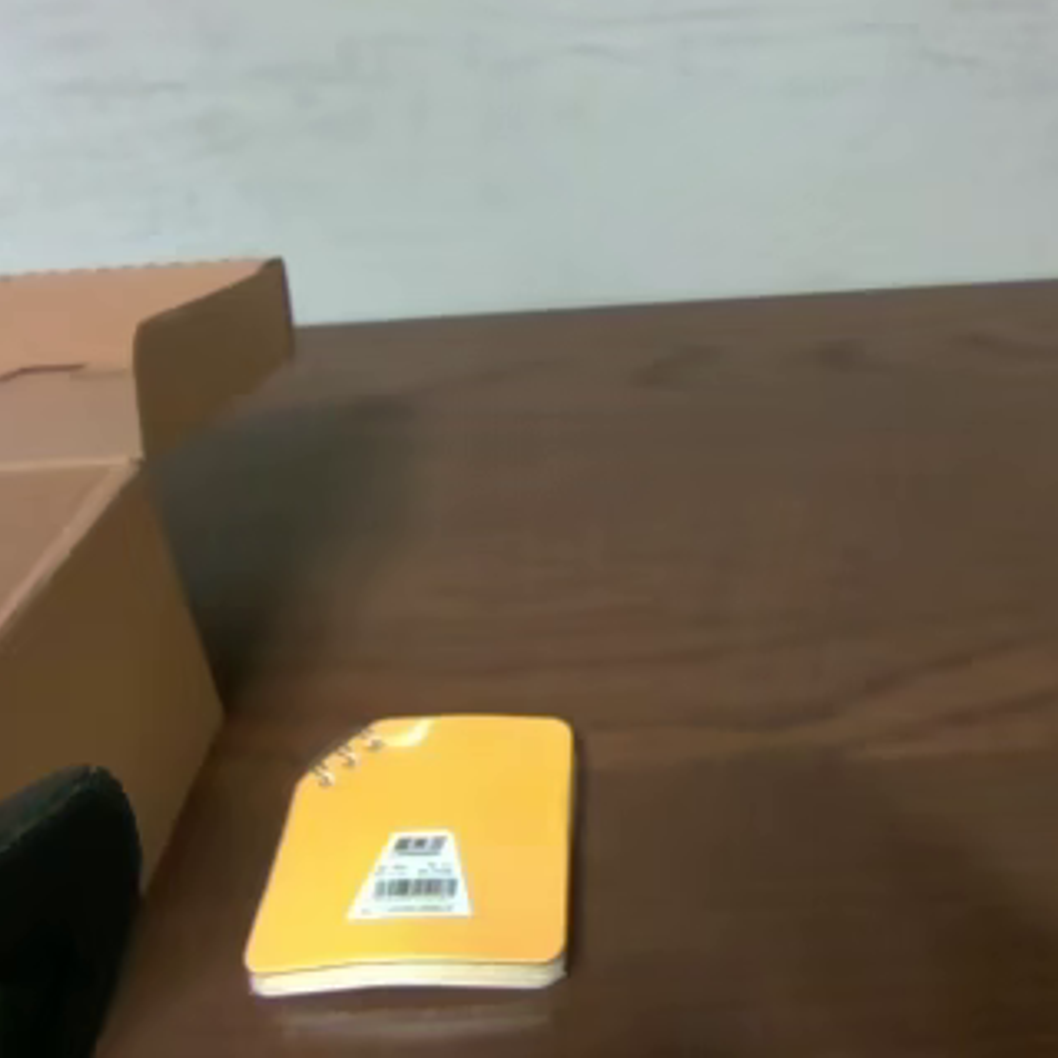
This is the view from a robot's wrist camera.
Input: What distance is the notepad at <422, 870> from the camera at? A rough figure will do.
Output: 28 cm
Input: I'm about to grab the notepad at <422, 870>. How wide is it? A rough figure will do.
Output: 8 cm
